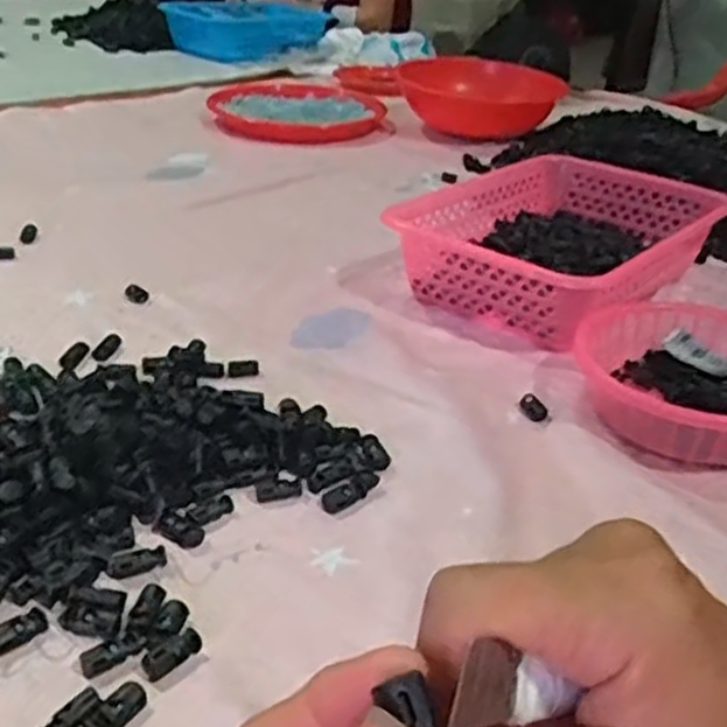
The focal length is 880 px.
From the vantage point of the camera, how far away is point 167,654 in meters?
0.403

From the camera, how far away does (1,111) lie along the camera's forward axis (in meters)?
1.137

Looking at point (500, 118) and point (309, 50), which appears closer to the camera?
point (500, 118)

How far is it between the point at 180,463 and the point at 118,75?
1.189m

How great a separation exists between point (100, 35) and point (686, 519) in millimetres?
1436

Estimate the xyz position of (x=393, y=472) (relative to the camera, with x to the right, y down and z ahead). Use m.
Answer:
(0.019, 0.066, 0.534)

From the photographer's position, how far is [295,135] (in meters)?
1.117

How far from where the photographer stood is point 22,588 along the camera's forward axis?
17.13 inches

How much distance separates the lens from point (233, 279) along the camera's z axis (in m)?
0.766

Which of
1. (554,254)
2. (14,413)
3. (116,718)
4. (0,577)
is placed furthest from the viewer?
(554,254)

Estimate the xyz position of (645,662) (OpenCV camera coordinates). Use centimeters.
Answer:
(6.2, 6.6, 18.9)

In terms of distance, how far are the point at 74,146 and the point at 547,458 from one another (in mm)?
751

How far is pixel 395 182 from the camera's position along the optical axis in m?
1.029

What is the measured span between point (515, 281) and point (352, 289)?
6.48 inches

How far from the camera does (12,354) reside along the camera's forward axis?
640 mm

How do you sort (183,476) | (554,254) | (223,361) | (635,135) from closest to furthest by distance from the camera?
(183,476)
(223,361)
(554,254)
(635,135)

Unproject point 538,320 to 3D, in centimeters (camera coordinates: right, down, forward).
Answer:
(13.5, -3.3, 67.0)

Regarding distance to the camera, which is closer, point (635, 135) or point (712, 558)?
point (712, 558)

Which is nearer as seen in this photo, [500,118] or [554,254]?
[554,254]

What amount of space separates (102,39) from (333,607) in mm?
1413

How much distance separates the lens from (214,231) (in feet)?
2.797

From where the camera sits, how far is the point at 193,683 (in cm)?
39.8

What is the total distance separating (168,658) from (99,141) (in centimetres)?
80.7
